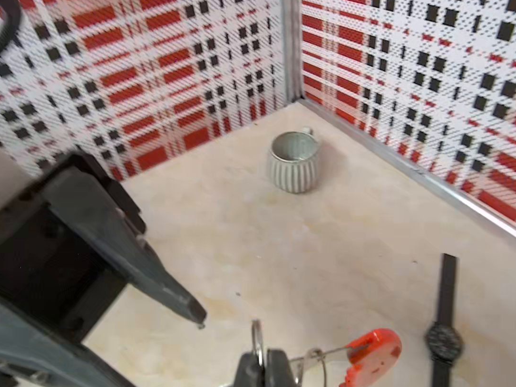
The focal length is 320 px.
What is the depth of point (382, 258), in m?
0.484
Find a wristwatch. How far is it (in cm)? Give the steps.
Location: (442, 337)
Edge pixels: (426, 342), (462, 340)
Span in pixels = √((462 - 426)² + (342 - 340)²) = 36 px
Real span ≈ 4.2 cm
Distance from the camera = focal length × real span / span in pixels = 320 × 4.2 / 36 = 37.3 cm
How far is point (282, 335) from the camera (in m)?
0.423
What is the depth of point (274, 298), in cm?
45.9
